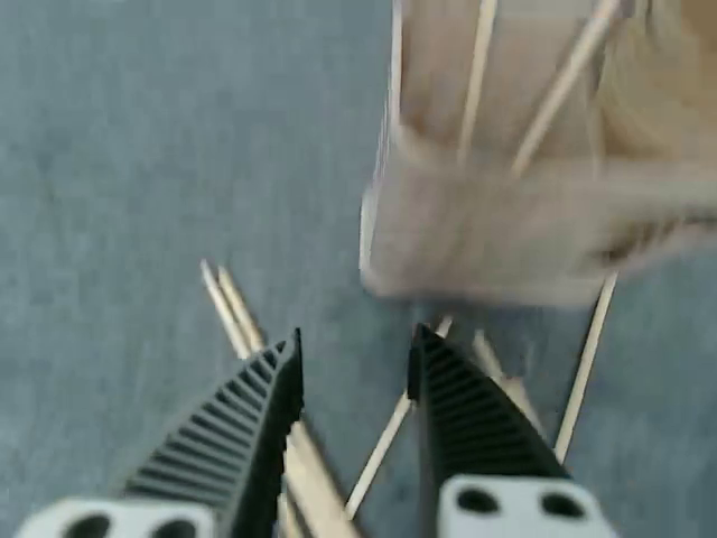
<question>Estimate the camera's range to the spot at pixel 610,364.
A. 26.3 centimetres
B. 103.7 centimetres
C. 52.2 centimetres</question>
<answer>A. 26.3 centimetres</answer>
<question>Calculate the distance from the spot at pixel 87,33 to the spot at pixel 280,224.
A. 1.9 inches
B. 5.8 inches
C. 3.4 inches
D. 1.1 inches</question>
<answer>B. 5.8 inches</answer>
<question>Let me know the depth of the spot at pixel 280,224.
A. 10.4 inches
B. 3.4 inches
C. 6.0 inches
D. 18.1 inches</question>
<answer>A. 10.4 inches</answer>
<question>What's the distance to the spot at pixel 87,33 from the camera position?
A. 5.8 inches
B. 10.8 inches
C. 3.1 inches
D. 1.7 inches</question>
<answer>B. 10.8 inches</answer>
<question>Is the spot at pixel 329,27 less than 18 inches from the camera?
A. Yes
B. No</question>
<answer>A. Yes</answer>
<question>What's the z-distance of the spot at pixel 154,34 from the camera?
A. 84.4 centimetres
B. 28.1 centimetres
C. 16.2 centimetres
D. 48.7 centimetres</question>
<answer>B. 28.1 centimetres</answer>
